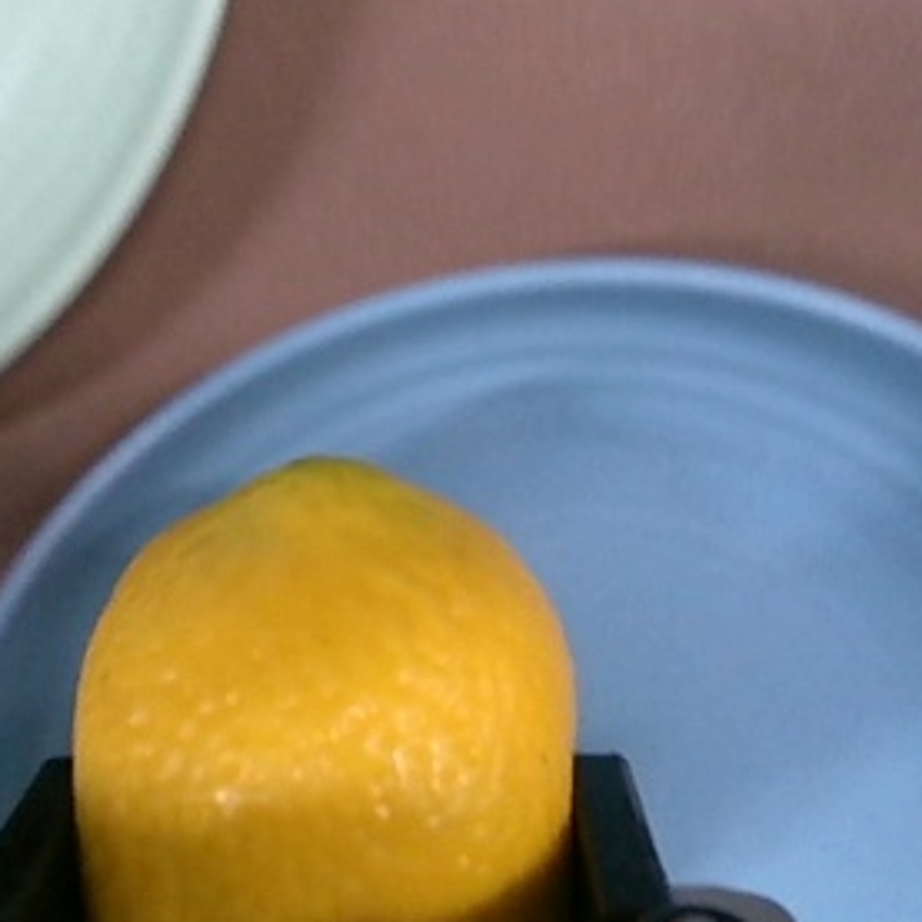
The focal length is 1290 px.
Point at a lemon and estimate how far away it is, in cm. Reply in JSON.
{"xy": [324, 783], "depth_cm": 12.5}
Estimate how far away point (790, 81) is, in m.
0.19
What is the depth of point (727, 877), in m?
0.20
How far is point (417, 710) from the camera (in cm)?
12.8
